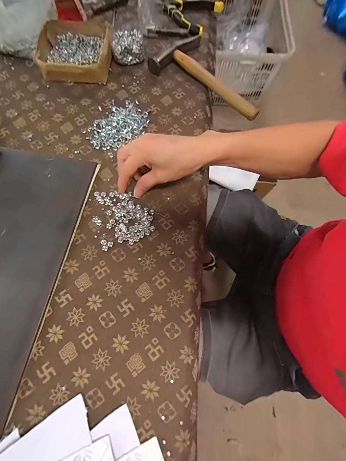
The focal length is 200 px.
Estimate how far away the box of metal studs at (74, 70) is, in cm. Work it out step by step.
Endpoints: (34, 54), (111, 54)
Real size ≈ 16.3 cm
Size in pixels = 111 - 34 = 77 px
Distance from the camera = focal length * real size / size in pixels = 200 * 16.3 / 77 = 42.3 cm
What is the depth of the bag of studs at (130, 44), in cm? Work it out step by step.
Endpoints: (128, 28), (128, 65)
Real size ≈ 8.0 cm
Size in pixels = 65 - 28 = 37 px
Distance from the camera = focal length * real size / size in pixels = 200 * 8.0 / 37 = 43.2 cm
